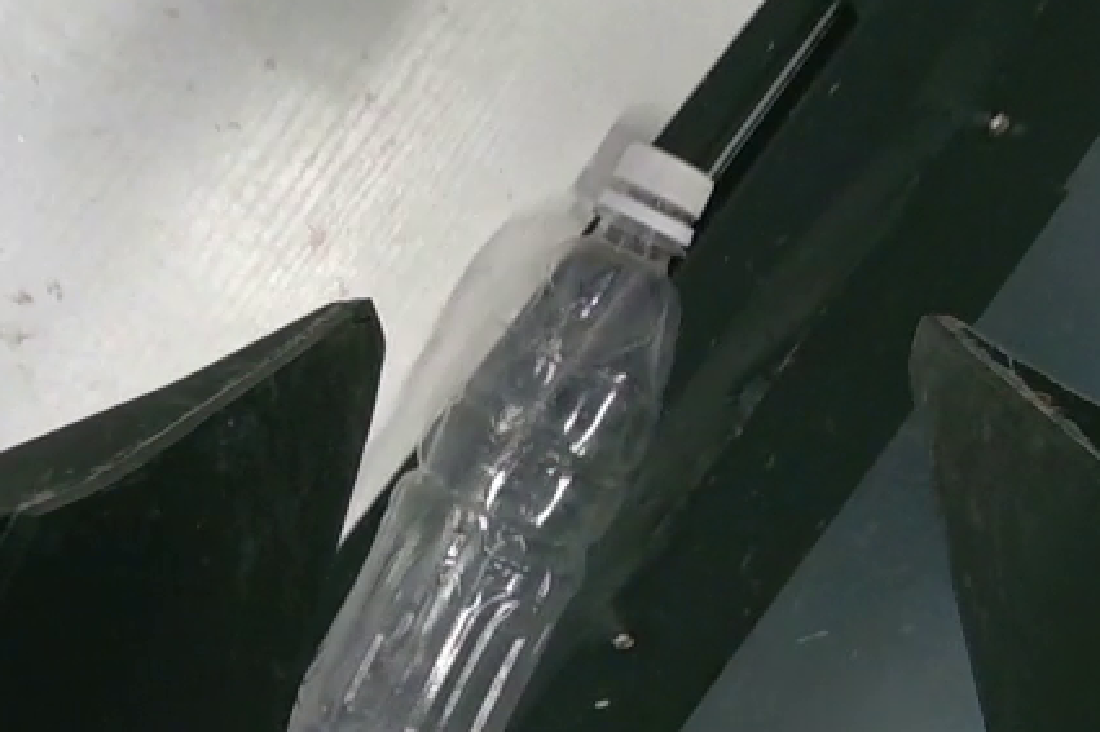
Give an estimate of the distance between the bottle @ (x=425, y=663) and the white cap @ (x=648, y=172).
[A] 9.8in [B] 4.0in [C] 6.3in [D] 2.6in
C
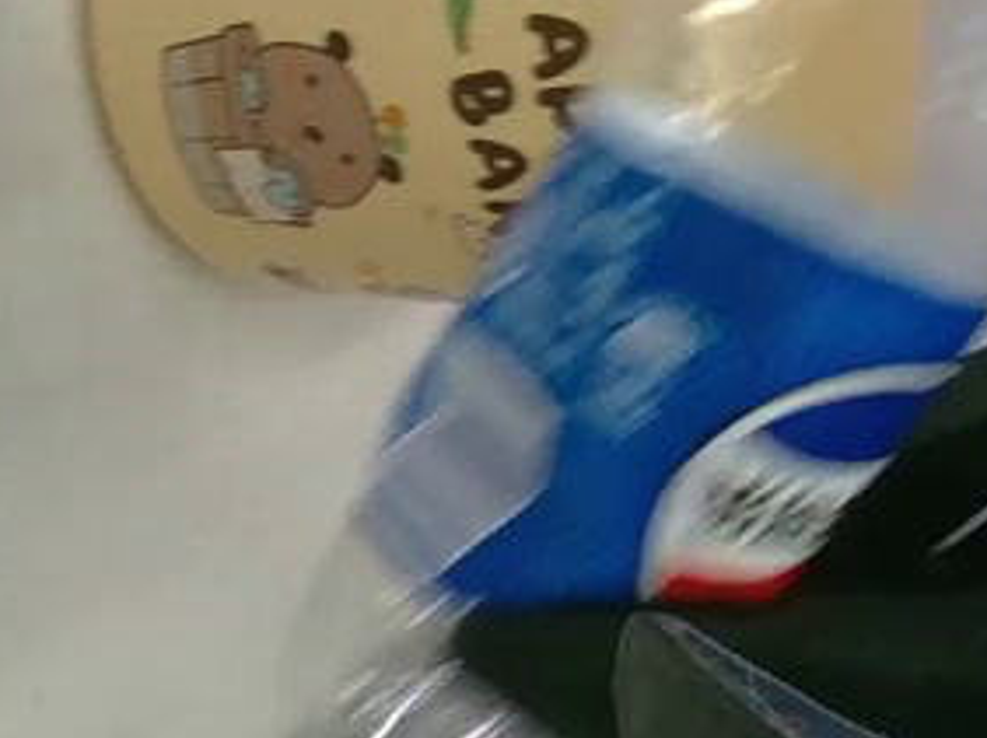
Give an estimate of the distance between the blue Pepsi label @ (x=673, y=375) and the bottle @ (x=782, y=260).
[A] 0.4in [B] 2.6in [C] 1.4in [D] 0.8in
D
